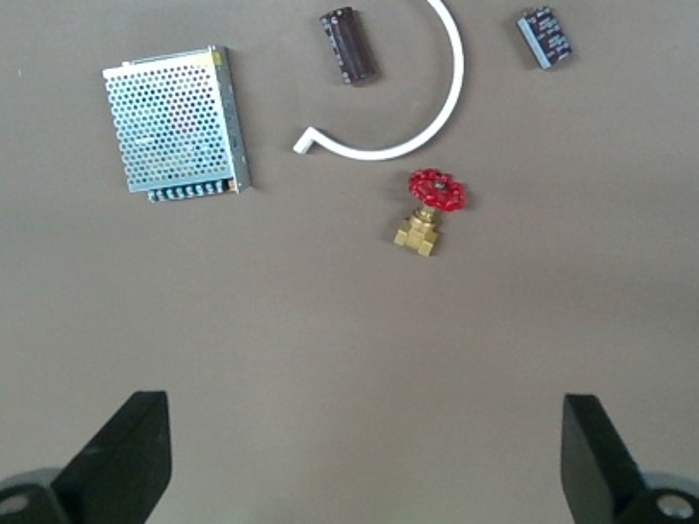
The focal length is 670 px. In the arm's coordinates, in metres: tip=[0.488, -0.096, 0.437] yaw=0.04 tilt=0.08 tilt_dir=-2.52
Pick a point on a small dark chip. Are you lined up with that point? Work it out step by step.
Small dark chip: at (541, 30)
Going straight down, the gripper lands at: (427, 187)
Error right in the image ≈ 0.096 m
Error up in the image ≈ 0.130 m
Image right, in the arm's axes = (cos(yaw), sin(yaw)) = (cos(0.04), sin(0.04)) = (0.999, 0.040)
Image up, in the arm's axes = (-sin(yaw), cos(yaw)) = (-0.040, 0.999)
Move = error right × image right + error up × image up = 0.096 × (0.999, 0.040) + 0.130 × (-0.040, 0.999) = (0.091, 0.134) m
Goal = tip + move = (0.488, -0.096) + (0.091, 0.134) = (0.579, 0.038) m
Distance to move = √(0.091² + 0.134²) = 0.162 m
Lined up (within 0.02 m)? 0.162 ≥ 0.02, so no
